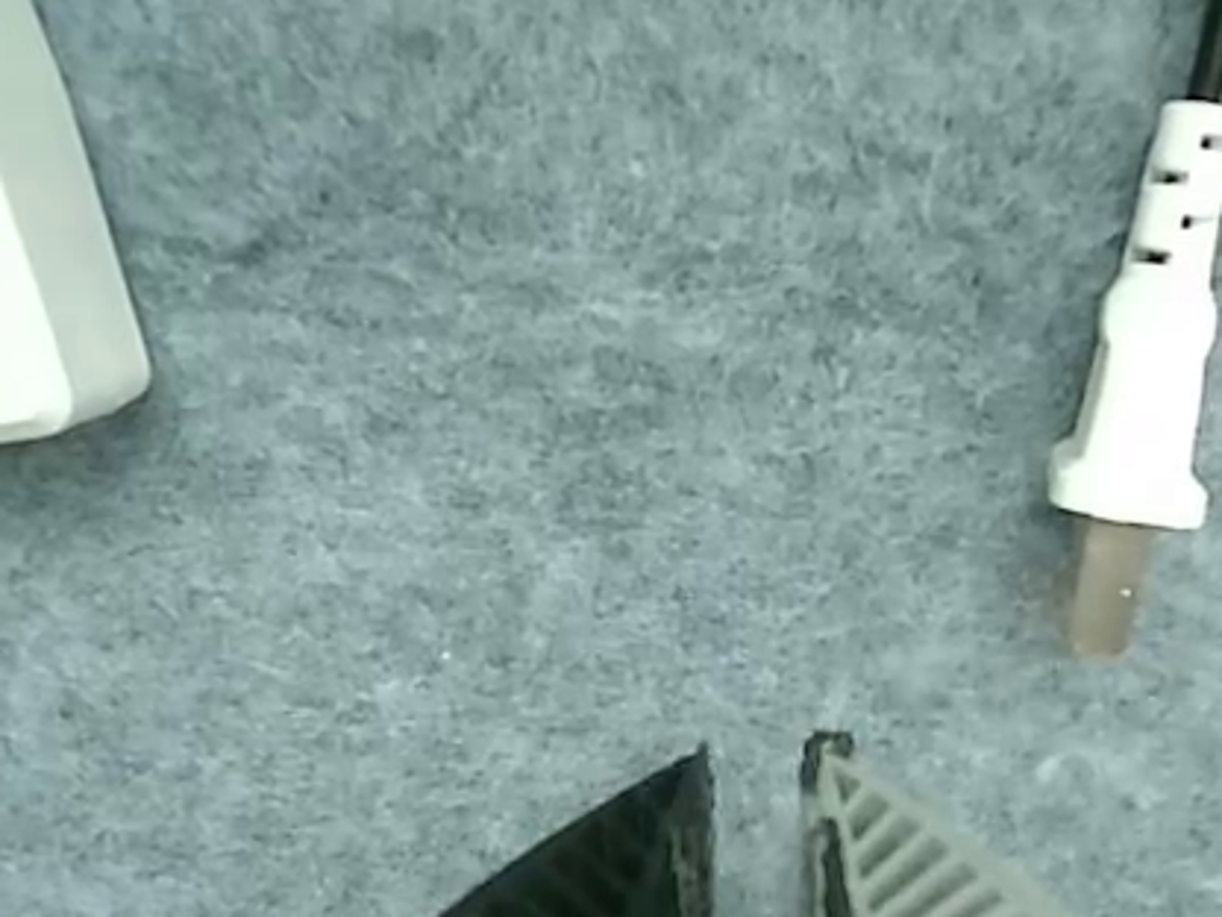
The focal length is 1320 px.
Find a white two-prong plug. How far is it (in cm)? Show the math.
Location: (1123, 477)
Endpoints: (1115, 649), (1160, 110)
Apparent span = √((1160 - 1115)² + (649 - 110)²) = 541 px
True span ≈ 5.1 cm
Distance = focal length × true span / apparent span = 1320 × 5.1 / 541 = 12.4 cm
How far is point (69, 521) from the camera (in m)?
0.15
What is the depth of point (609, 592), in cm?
15.4
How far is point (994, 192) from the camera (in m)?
0.13
